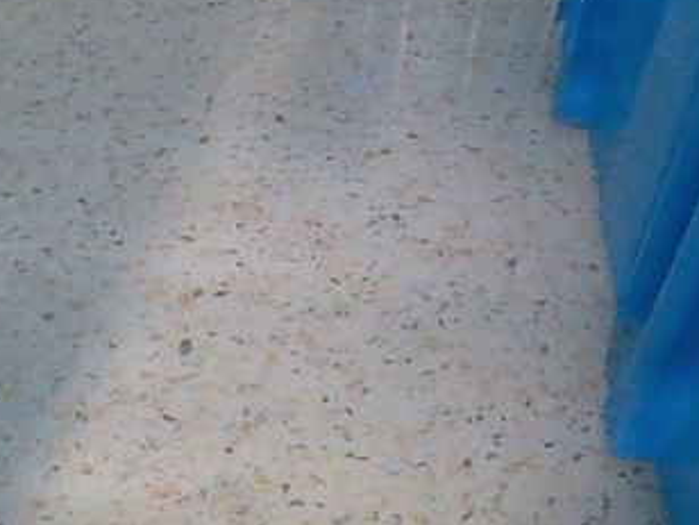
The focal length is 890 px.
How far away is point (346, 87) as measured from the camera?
1.046ft

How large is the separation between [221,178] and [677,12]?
139 mm

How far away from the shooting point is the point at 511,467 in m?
0.20

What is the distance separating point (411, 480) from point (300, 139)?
134 mm

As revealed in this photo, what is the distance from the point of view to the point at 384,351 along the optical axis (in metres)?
0.23

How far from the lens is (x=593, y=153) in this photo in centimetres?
28.7

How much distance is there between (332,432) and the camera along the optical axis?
20.8cm

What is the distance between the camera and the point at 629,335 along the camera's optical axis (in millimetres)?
211

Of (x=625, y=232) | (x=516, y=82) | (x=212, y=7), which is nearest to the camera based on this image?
(x=625, y=232)

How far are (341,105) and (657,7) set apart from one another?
0.12 meters

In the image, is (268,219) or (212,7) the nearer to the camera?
(268,219)

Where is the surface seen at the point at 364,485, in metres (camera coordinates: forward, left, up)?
(0.198, -0.003, -0.050)

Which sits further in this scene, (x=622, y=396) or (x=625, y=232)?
(x=625, y=232)

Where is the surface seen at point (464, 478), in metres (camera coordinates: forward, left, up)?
(0.200, -0.026, -0.049)

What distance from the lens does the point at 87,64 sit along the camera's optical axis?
0.32 m

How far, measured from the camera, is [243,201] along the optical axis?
270 mm

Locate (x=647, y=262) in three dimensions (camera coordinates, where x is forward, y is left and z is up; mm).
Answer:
(190, -63, 0)

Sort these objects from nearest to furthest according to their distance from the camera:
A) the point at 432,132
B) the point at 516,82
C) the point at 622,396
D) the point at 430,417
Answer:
1. the point at 622,396
2. the point at 430,417
3. the point at 432,132
4. the point at 516,82

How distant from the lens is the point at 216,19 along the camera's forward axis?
13.78 inches

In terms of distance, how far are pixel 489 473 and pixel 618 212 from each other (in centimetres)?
8.9

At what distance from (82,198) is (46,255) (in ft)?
0.09

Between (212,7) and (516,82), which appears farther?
(212,7)

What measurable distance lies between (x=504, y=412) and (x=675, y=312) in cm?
6.1
